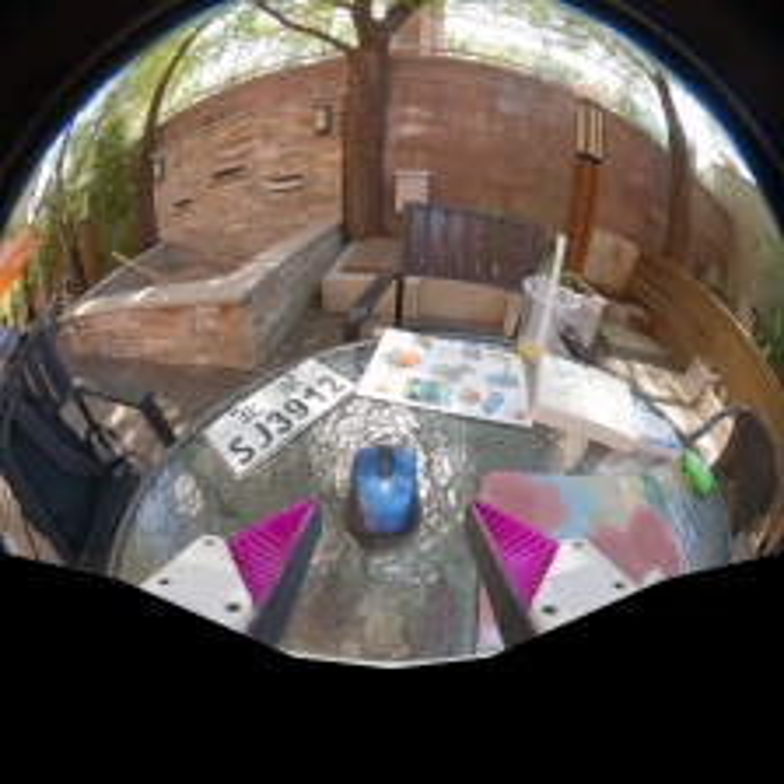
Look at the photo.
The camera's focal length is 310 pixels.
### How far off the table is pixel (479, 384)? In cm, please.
0.0 cm

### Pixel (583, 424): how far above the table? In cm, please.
2.1 cm

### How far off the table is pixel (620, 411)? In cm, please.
2.9 cm

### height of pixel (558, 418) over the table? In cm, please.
1.8 cm

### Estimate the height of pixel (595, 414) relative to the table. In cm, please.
2.8 cm

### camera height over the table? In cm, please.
24.2 cm

